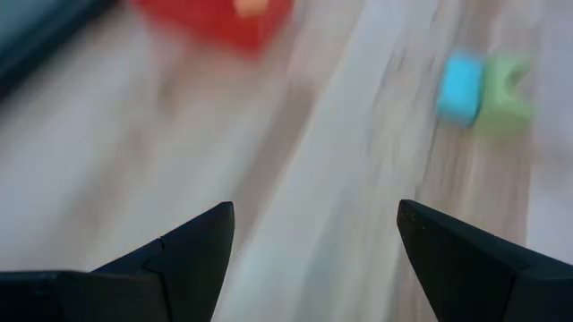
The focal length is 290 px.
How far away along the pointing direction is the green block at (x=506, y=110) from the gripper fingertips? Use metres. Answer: Roughly 0.121m
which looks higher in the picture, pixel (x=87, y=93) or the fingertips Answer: Pixel (x=87, y=93)
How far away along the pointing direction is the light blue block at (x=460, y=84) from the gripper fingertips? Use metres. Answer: Roughly 0.148m
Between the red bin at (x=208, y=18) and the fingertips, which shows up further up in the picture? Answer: The red bin at (x=208, y=18)
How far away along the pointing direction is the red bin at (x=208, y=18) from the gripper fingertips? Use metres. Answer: Roughly 0.177m
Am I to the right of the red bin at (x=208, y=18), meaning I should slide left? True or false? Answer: True
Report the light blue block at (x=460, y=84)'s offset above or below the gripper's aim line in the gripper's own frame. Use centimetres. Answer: 3.6cm up
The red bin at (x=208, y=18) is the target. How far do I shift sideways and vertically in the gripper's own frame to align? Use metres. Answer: 0.080m to the left, then 0.089m up
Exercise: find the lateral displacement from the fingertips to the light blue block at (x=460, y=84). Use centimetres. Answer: 12.9cm to the right
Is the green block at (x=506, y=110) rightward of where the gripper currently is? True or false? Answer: True
